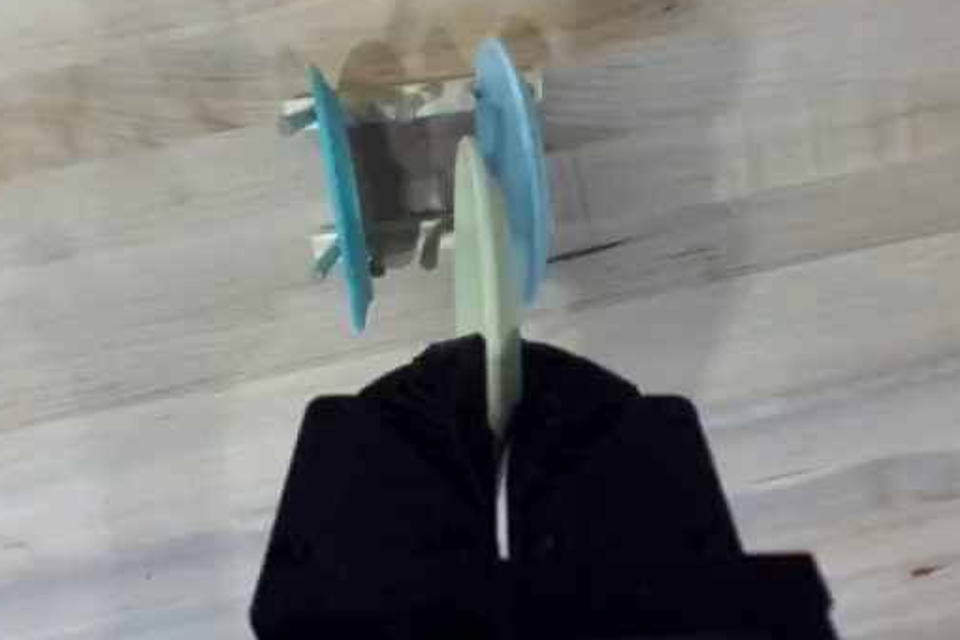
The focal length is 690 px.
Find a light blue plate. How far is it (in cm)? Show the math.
Pixel: (328, 110)
Endpoints: (323, 76), (365, 321)
Apparent size = √((365 − 323)² + (321 − 76)²) = 249 px
Actual size ≈ 9.8 cm
Distance = focal length × actual size / apparent size = 690 × 9.8 / 249 = 27.2 cm
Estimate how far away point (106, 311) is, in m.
0.38
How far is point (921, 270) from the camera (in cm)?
39.3
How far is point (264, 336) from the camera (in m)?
0.39
